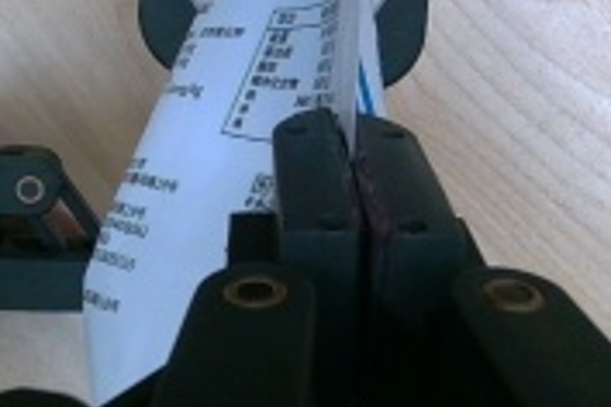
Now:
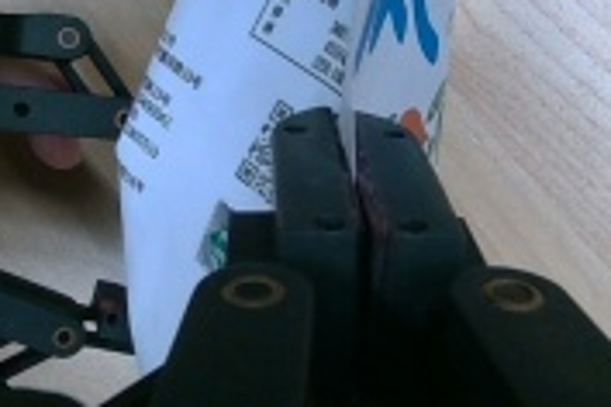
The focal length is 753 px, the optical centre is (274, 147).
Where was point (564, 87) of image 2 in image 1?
[501, 145]
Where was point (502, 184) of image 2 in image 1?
hidden
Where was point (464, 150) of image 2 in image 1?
hidden
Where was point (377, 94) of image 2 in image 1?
hidden
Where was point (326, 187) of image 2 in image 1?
on the gripper
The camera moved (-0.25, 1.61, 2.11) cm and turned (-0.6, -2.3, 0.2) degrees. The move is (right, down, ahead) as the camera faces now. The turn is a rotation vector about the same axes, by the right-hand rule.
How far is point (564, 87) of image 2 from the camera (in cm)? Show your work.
Same point in image 1: (501, 145)
Lens distortion: small
With the camera's turn undone = (501, 145) rotated by (0.6, 2.3, -0.2) degrees = (534, 136)
Parallax in y = 136 - 87 = 49 px
Pixels from centre = 136 - 147 = -11 px
Depth = (focal length × move down - pixels from centre × move ahead) / parallax = (753 × 1.61 - (-11) × 2.11) / 49 = (1212.33 - (-23.21)) / 49 = 1235.54 / 49 = 25.2 cm
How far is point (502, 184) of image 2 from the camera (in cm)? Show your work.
Same point in image 1: hidden, so can't triangulate
Estimated depth ≈ 25.1 cm
